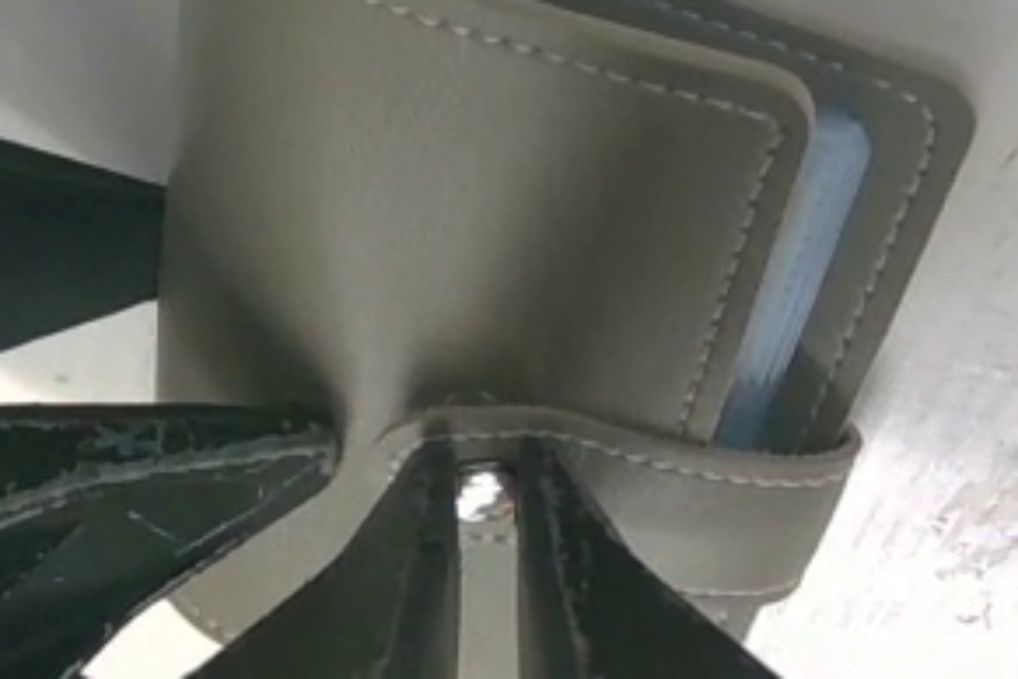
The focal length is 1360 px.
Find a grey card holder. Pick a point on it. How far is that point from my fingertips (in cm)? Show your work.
Where the fingertips would meet: at (477, 474), depth ≈ 14.9 cm
Grey card holder: at (509, 187), depth ≈ 14.4 cm
Ahead = object depth − fingertip depth = 14.4 − 14.9 = -0.5 cm
Right of the fingertips ≈ 0.3 cm
Down from the fingertips ≈ -3.1 cm
Total distance = √(ahead² + right² + down²) = √((-0.5)² + 0.3² + (-3.1)²) = 3.2 cm
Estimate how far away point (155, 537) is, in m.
0.153
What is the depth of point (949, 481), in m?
0.156
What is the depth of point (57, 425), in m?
0.139
